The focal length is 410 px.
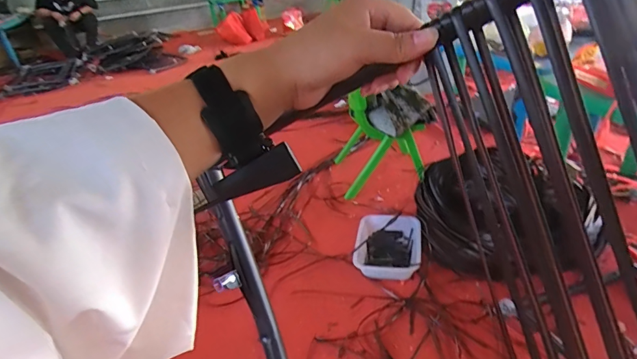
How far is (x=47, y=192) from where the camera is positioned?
24.2cm

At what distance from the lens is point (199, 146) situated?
29.8 cm

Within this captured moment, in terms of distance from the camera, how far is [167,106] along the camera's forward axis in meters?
0.29

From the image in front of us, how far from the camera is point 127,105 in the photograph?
28.8 centimetres

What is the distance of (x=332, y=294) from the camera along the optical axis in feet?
4.09

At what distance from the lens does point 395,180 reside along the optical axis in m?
1.72

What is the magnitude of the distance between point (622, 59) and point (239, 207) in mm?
1513

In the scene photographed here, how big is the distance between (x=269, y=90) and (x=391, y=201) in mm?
1393

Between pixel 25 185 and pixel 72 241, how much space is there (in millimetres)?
41

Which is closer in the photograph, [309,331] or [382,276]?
[309,331]

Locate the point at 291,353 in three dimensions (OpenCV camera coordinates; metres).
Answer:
(-0.072, 0.461, 1.075)

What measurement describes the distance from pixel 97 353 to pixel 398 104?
1399 millimetres

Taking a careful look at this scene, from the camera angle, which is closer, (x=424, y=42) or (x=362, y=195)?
(x=424, y=42)

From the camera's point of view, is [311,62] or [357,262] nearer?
[311,62]

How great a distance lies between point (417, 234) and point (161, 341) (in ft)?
3.81

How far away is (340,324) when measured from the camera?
3.748 feet

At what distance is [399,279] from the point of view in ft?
4.10

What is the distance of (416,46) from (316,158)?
6.881 ft

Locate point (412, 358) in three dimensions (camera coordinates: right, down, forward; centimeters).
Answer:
(23.9, 45.5, 102.5)

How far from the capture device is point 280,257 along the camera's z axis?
1.42 meters

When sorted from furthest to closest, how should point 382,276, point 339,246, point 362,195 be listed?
point 362,195
point 339,246
point 382,276

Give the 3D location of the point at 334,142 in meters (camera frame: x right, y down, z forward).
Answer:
(0.094, -0.218, 2.409)

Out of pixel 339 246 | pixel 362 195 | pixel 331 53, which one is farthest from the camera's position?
pixel 362 195
